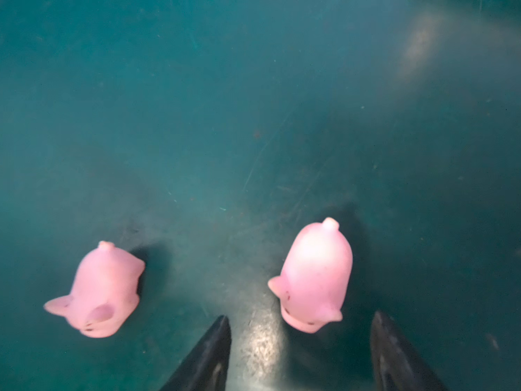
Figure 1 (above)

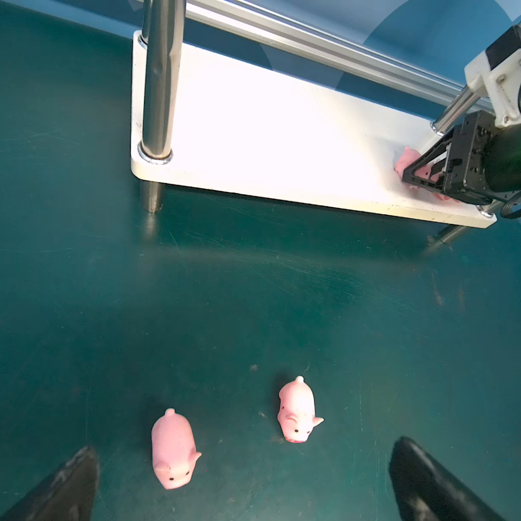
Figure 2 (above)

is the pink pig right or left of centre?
left
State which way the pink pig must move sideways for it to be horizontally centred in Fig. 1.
right
